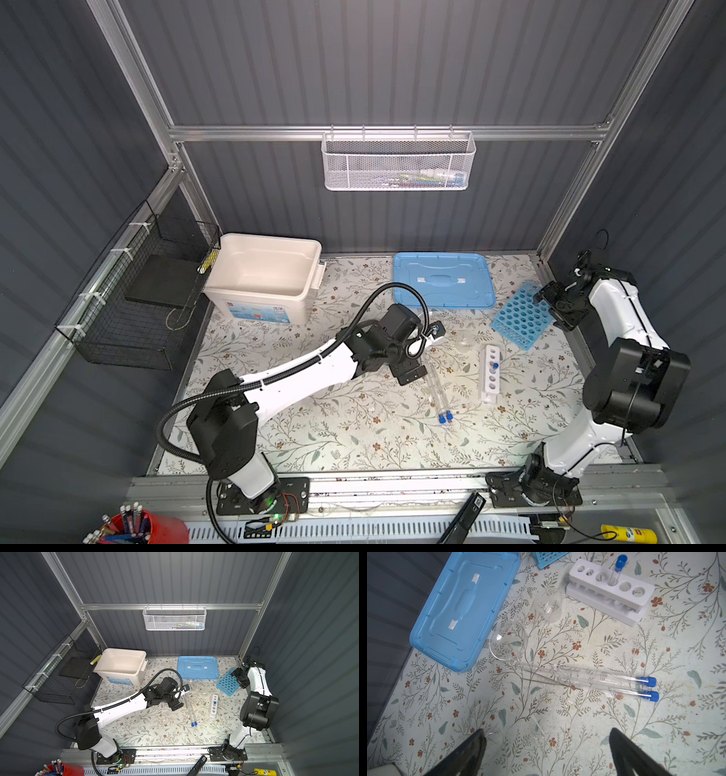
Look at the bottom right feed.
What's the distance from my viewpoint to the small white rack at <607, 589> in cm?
About 21.1 centimeters.
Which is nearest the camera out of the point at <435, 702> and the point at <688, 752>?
The point at <688, 752>.
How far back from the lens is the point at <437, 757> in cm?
About 28.9 centimeters.
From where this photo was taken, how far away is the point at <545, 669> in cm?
About 26.2 centimeters.
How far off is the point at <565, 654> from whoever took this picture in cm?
About 26.0 centimeters.
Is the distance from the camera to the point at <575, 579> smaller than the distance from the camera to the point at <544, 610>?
Yes.
